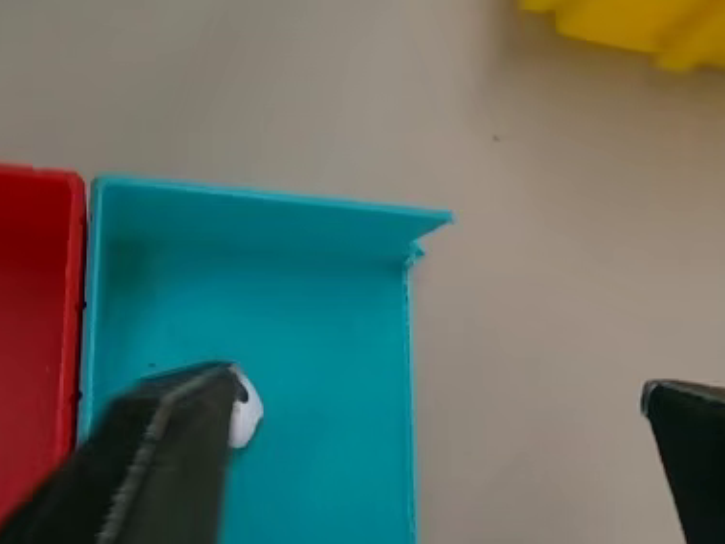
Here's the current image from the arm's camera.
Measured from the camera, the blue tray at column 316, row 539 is 16 cm away.
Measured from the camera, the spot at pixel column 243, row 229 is 17 cm away.
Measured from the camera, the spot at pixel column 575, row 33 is 22 cm away.
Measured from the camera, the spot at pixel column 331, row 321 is 18 cm away.
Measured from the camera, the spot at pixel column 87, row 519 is 6 cm away.
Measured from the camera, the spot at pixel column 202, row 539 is 8 cm away.
